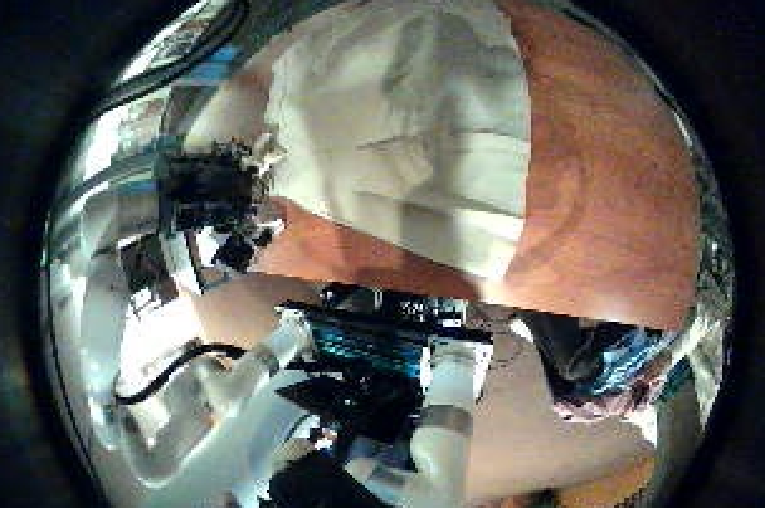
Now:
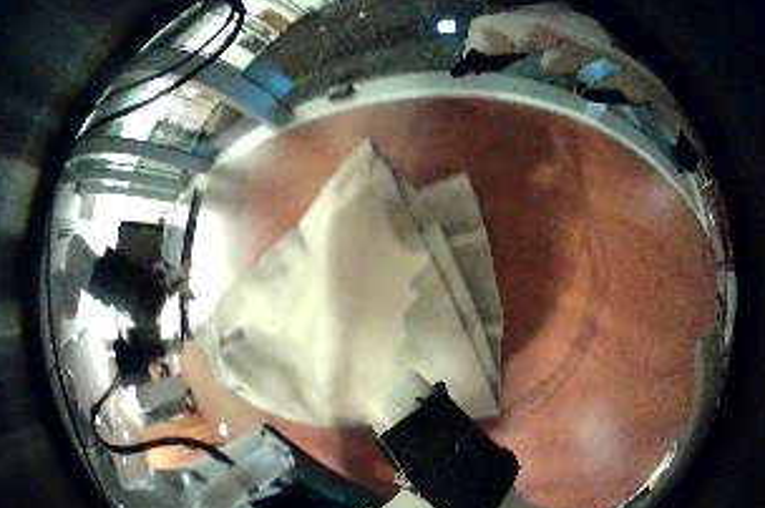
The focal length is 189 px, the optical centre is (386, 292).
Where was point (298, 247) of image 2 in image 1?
[271, 102]
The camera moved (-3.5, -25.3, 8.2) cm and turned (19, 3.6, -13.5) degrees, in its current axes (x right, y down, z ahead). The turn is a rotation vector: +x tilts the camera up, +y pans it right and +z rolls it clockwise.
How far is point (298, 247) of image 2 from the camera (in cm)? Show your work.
Match in image 1: (271, 102)
Lens distortion: too large to triangulate
Estimated depth: about 23.5 cm
